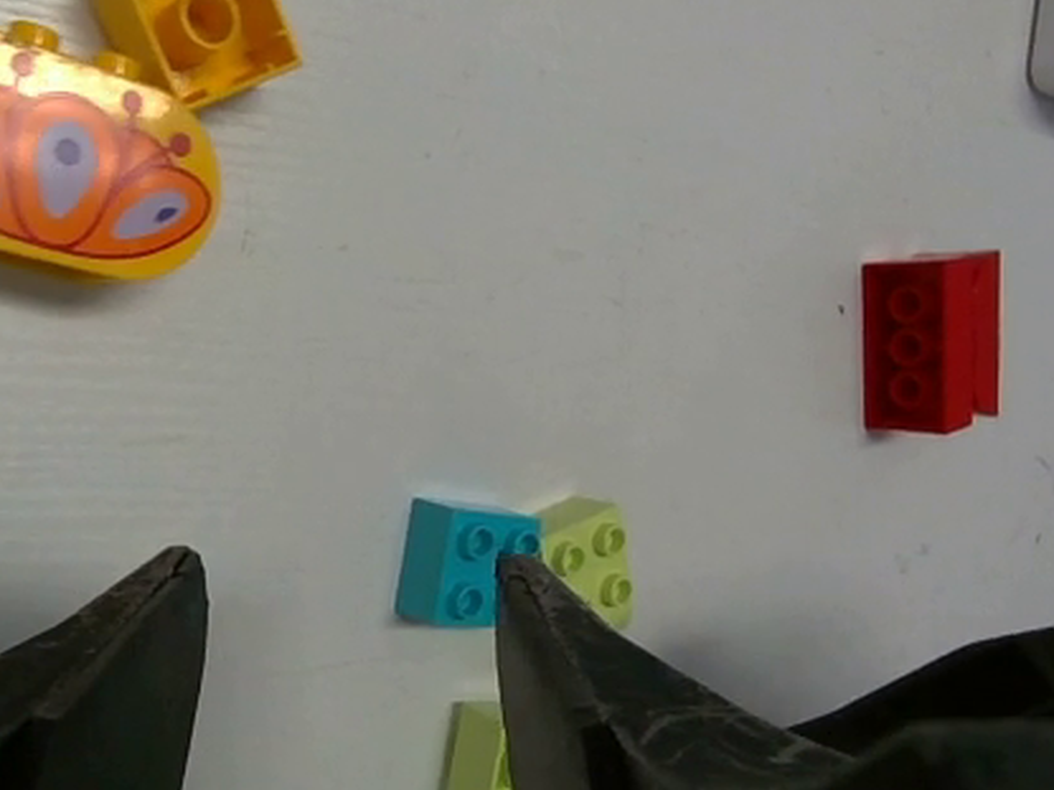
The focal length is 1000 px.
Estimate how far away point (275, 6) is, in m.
0.213
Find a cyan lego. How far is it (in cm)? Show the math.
Location: (450, 547)
Endpoints: (459, 626), (478, 508)
Apparent size = sqrt((478 - 459)^2 + (626 - 508)^2) = 120 px
True size: about 3.1 cm
Distance from the camera = focal length * true size / apparent size = 1000 * 3.1 / 120 = 25.8 cm
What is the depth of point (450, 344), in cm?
27.6
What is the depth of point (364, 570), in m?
0.270
